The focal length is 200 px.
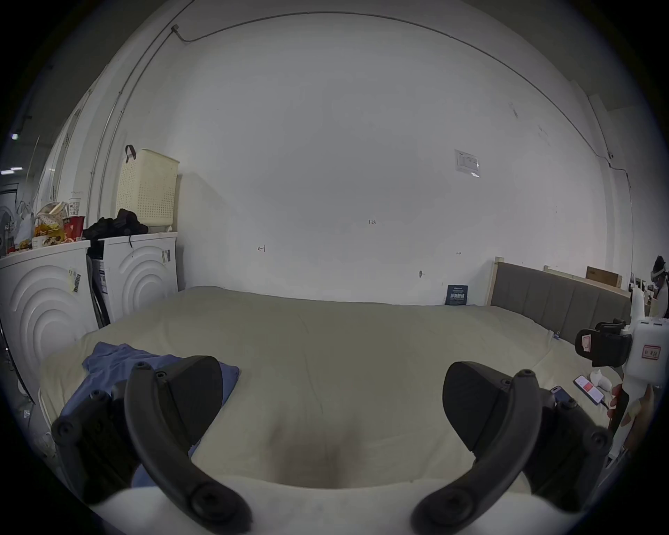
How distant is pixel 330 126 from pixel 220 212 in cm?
87.1

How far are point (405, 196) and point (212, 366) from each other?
1211 mm

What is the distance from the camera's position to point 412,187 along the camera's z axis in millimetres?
1071

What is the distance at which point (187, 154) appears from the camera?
1.02 metres

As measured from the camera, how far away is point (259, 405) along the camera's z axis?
1.101 feet

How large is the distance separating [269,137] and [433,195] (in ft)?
3.54

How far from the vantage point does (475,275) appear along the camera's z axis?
115.4 cm

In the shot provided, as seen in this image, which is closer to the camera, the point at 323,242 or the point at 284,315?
the point at 284,315

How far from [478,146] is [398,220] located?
90.9 centimetres

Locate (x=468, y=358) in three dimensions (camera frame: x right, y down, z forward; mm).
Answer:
(448, 304, 523)

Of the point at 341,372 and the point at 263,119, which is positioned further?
the point at 263,119

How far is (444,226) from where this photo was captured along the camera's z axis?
1110mm

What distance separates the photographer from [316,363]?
1.700ft

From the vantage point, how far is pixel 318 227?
3.643ft

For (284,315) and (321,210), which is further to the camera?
(321,210)

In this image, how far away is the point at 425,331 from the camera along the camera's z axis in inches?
29.66

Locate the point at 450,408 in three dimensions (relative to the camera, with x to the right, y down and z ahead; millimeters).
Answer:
(54, 66, 67)

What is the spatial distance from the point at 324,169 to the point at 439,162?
735mm

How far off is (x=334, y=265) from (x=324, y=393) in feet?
2.64

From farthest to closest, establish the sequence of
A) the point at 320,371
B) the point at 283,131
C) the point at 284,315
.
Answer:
the point at 283,131, the point at 284,315, the point at 320,371

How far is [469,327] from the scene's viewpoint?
2.520 ft

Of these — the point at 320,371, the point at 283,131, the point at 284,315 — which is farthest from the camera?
the point at 283,131

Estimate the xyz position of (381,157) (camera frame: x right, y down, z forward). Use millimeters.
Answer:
(275, -662, 1042)
